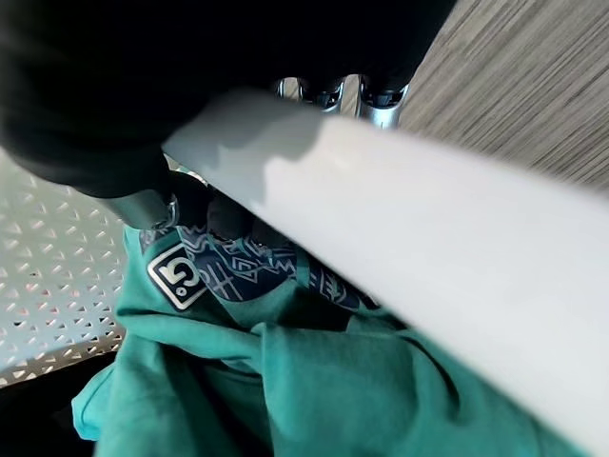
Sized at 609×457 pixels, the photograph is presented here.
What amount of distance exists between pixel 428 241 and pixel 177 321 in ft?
0.31

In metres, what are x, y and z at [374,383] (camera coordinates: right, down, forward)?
(0.027, 0.045, 0.095)

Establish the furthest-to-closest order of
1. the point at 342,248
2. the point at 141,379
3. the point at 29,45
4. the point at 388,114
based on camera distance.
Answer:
1. the point at 141,379
2. the point at 388,114
3. the point at 342,248
4. the point at 29,45

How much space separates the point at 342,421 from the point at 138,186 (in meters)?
0.09

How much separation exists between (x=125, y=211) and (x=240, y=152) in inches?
1.74

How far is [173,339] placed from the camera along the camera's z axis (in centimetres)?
11.3

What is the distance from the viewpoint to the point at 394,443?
9.5 cm

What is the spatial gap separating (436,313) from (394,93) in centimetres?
6.3

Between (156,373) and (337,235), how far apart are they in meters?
0.10

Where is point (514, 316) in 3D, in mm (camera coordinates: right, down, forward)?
(36, 12, 48)

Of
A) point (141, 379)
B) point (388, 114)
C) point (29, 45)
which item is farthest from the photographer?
point (141, 379)

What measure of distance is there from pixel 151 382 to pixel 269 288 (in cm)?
5.8

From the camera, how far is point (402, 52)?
0.223 feet

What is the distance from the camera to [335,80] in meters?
0.08

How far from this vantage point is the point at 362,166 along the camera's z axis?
0.06 metres

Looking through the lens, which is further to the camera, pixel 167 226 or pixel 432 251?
pixel 167 226

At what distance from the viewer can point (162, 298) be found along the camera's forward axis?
0.385ft

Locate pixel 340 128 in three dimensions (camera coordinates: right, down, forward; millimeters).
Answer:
(11, -24, 64)

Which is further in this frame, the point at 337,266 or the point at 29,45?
the point at 337,266

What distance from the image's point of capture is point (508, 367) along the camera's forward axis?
51 millimetres

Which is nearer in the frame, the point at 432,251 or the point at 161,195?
the point at 432,251

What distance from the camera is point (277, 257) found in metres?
0.12

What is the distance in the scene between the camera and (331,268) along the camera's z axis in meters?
0.07
